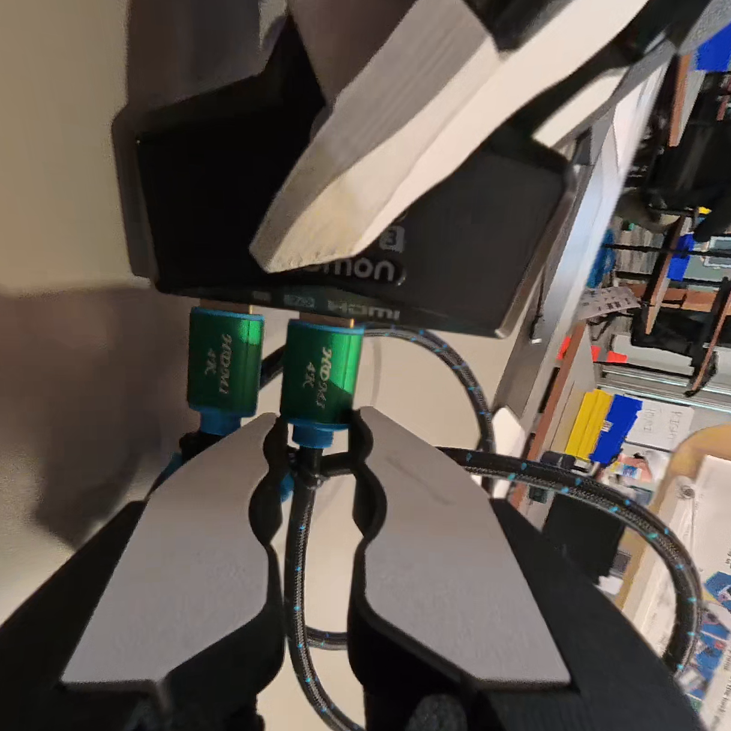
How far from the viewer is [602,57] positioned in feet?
0.41

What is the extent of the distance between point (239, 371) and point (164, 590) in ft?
0.21

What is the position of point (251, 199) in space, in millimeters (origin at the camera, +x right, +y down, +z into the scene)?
(-27, -36, 116)

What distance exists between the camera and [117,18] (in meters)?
0.12

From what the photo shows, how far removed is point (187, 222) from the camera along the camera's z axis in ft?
0.39

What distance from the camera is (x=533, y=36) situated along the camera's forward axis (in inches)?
3.32

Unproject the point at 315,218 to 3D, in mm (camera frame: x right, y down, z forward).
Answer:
(-11, -27, 100)

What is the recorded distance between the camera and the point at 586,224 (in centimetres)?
55.2

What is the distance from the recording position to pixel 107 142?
0.12 m

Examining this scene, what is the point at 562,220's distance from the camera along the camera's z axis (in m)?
0.12

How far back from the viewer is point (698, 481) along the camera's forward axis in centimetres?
46.2

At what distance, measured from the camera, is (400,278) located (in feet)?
0.38

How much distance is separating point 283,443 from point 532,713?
0.08 m

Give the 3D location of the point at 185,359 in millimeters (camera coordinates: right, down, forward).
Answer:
(-57, 0, 147)

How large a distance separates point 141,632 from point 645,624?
1.702 ft

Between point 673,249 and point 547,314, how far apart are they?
384.6cm
